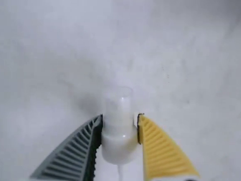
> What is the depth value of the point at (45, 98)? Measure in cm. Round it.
Approximately 15 cm.
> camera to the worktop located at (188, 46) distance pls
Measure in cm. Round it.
I'd say 13 cm.
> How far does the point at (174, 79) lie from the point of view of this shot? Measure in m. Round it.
Depth: 0.14 m.
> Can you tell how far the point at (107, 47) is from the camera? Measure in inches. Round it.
About 5 in.
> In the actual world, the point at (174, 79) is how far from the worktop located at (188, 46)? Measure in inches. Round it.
1 in or so.
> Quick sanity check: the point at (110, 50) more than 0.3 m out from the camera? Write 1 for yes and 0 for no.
0
